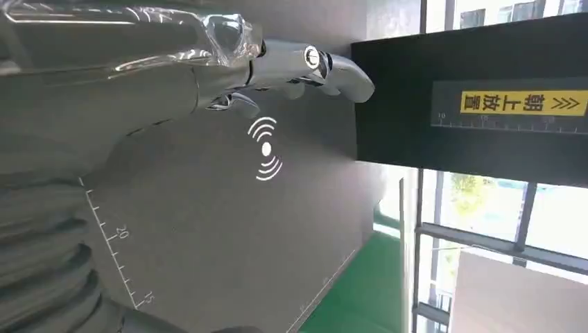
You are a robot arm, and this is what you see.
Prompt: Which one is more distant from the lens: the spot at pixel <399, 62> or the spot at pixel <507, 75>? Answer in a sentence.
Response: Of the spot at pixel <399, 62> and the spot at pixel <507, 75>, the more distant from the viewpoint is the spot at pixel <399, 62>.

Prompt: the depth at the spot at pixel <436, 130>? Roughly is fine. Answer in a sentence.
Response: Relative to the camera, the spot at pixel <436, 130> sits at a depth of 0.32 metres.

Prompt: farther from camera: the spot at pixel <412, 75> or the spot at pixel <123, 189>? Answer in a sentence.
Response: Comparing how far the spot at pixel <412, 75> and the spot at pixel <123, 189> are from the camera, the farther is the spot at pixel <412, 75>.

Prompt: Depth of the spot at pixel <473, 62> from the viewer? Roughly is fine. Answer in a sentence.
Response: From the viewpoint of this photo, the spot at pixel <473, 62> is 0.28 metres away.

